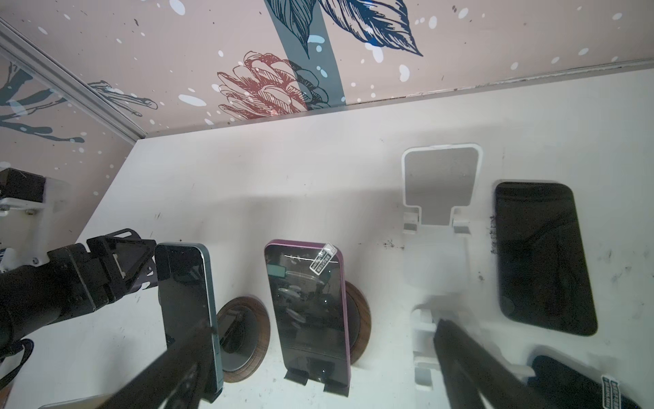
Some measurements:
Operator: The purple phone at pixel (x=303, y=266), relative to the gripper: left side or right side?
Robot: left
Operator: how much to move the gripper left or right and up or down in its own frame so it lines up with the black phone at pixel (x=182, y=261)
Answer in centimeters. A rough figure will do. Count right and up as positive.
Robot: (-14, -7)
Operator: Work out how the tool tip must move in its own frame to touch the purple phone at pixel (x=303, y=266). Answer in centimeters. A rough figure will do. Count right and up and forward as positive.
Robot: (-2, -4, 9)
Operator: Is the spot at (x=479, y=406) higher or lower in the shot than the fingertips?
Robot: lower
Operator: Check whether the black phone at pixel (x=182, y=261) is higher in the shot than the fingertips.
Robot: yes
